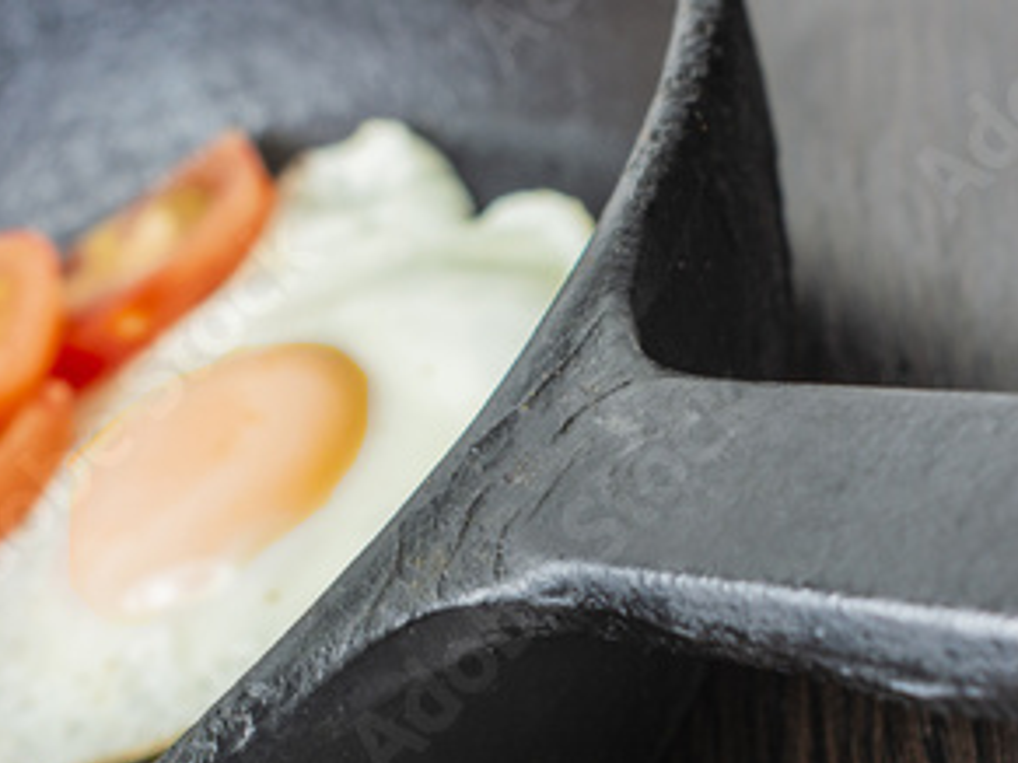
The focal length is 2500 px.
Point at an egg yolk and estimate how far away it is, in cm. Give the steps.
Location: (211, 474)
Edge pixels: (71, 582), (355, 362)
Apparent size = sqrt((355 - 71)**2 + (582 - 362)**2) = 359 px
Real size ~ 4.5 cm
Distance from the camera = focal length * real size / apparent size = 2500 * 4.5 / 359 = 31.3 cm
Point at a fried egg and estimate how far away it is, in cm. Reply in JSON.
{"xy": [246, 460], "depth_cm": 30.6}
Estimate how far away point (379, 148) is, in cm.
36.5
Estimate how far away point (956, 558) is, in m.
0.197
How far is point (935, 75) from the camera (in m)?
0.330
